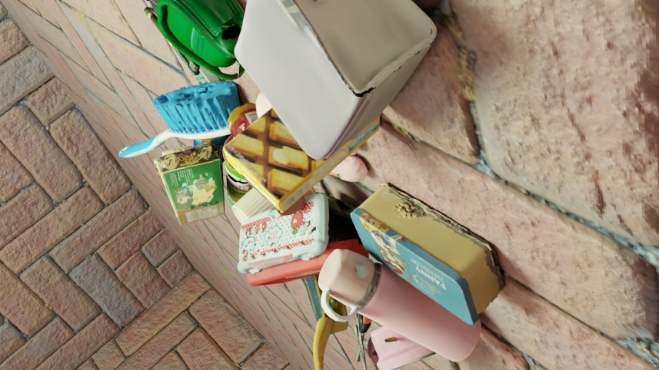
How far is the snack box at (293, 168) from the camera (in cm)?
71.6
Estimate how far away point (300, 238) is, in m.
0.91
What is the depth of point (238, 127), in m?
0.91
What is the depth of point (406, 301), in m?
0.81
